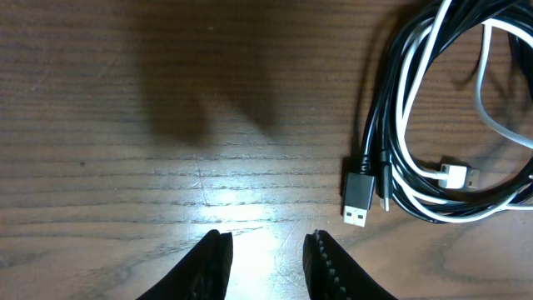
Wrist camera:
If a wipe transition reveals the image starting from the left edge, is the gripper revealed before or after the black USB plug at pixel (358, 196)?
before
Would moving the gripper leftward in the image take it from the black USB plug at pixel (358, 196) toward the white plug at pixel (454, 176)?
no
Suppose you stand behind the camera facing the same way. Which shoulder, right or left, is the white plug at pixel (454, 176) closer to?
right
